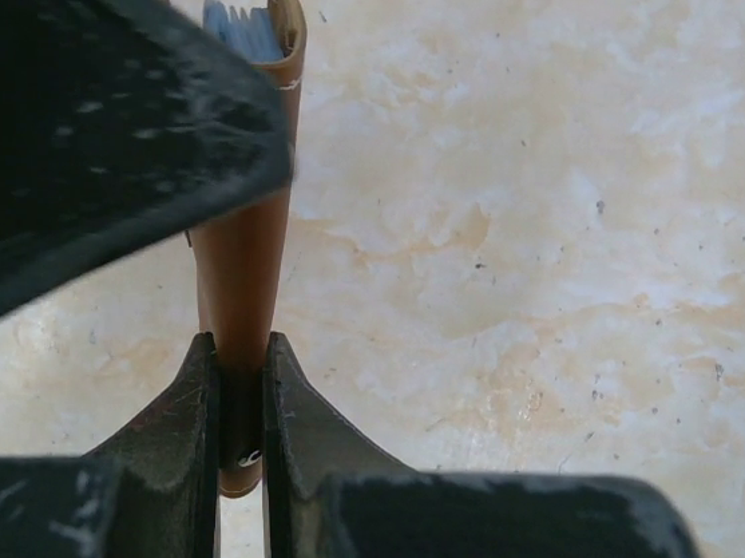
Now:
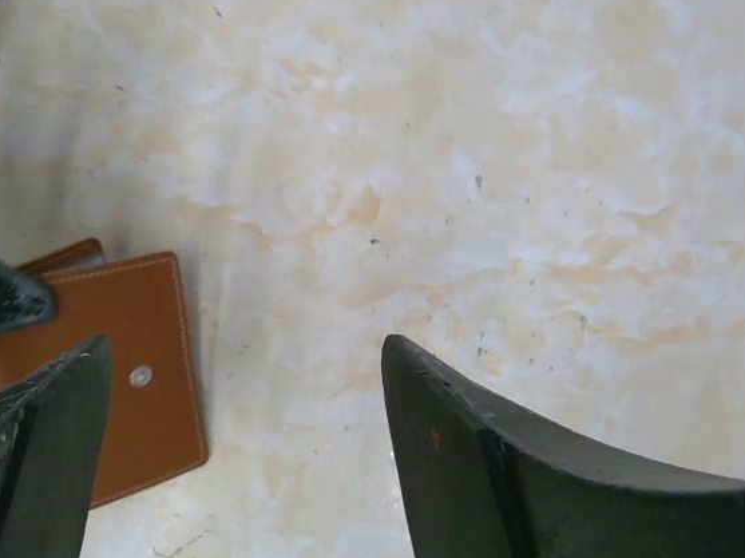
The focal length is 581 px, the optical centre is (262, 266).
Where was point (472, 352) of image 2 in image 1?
[586, 395]
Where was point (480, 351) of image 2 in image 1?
[595, 394]
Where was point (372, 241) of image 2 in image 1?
[477, 266]
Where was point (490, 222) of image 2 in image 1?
[612, 253]
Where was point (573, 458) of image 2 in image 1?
on the gripper
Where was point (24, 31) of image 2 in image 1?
hidden
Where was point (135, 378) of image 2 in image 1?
hidden
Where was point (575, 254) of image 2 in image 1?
[711, 294]
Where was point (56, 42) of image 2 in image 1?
hidden
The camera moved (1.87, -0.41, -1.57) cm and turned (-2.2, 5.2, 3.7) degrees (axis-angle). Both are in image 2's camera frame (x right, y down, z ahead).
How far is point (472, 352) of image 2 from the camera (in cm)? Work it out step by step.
Match in image 1: (586, 395)
Lens distortion: small
Corrected for the turn = (586, 395) rotated by (2.2, -5.2, -3.7) degrees = (525, 348)
Shift in x = 525 − 472 = 53 px
Pixels from centre = 525 − 262 = 263 px
Depth = (focal length × move right − pixels from centre × move ahead) ÷ shift = (581 × 1.87 − 263 × (-1.57)) ÷ 53 = (1086.47 − (-412.91)) ÷ 53 = 1499.38 ÷ 53 = 28.3 cm
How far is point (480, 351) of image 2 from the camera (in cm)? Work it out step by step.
Match in image 1: (595, 394)
Lens distortion: small
Corrected for the turn = (595, 394) rotated by (2.2, -5.2, -3.7) degrees = (533, 347)
Shift in x = 533 − 480 = 53 px
Pixels from centre = 533 − 262 = 271 px
Depth = (focal length × move right − pixels from centre × move ahead) ÷ shift = (581 × 1.87 − 271 × (-1.57)) ÷ 53 = (1086.47 − (-425.47)) ÷ 53 = 1511.94 ÷ 53 = 28.5 cm
